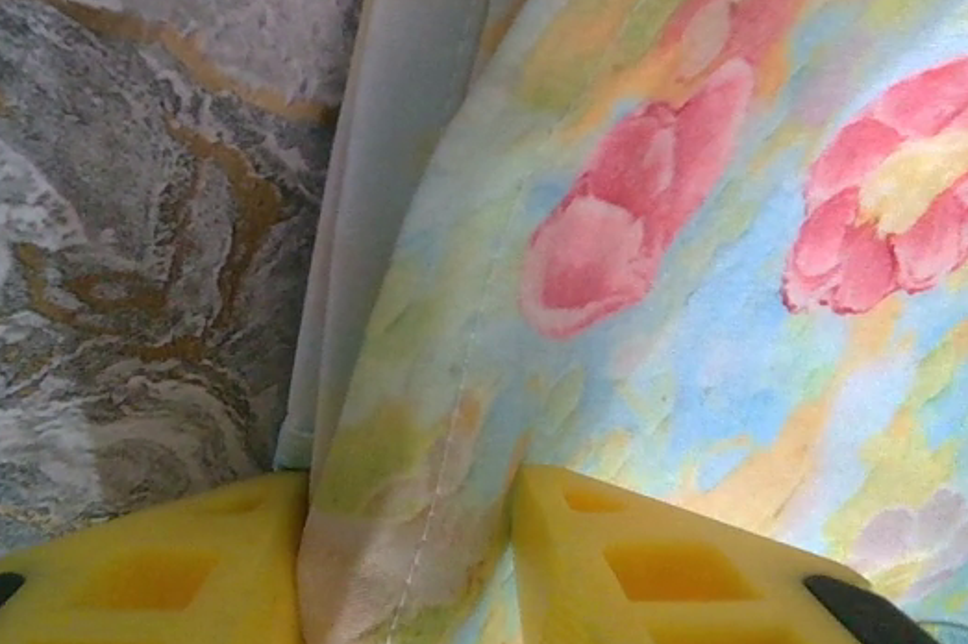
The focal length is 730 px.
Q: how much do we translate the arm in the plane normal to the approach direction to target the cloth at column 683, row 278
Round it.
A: 4 centimeters to the right; 3 centimeters up
